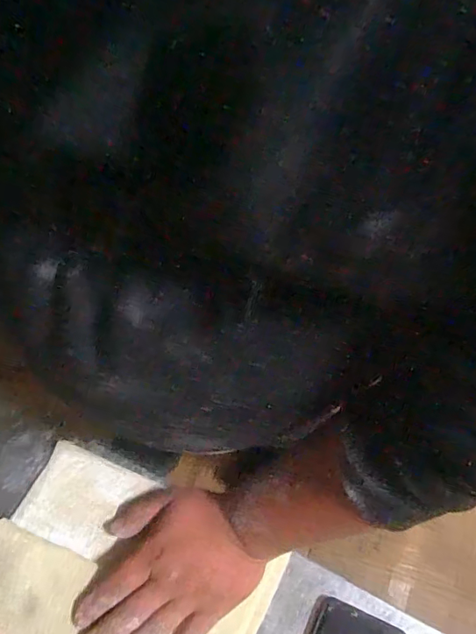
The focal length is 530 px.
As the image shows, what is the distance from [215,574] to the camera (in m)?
0.406

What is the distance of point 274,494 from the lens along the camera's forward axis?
0.379m

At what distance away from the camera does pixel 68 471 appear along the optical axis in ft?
1.579

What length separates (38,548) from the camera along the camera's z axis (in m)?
0.419

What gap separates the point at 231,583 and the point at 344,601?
0.103 metres

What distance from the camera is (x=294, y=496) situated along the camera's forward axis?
0.370 m

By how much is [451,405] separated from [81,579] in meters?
0.326

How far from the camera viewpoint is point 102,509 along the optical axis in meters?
0.460

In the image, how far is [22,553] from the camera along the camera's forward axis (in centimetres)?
41.4

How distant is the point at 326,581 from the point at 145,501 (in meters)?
0.176

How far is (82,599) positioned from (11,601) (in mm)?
58

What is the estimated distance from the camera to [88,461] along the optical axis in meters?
0.489

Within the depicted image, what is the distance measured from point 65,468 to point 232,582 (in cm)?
19.3

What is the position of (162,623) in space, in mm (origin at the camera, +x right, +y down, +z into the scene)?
(-60, 246, 382)

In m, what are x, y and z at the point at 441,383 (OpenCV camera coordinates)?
(0.112, 0.040, 0.298)

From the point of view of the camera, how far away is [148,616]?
381 mm

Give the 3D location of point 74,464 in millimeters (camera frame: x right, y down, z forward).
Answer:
(-158, 146, 486)
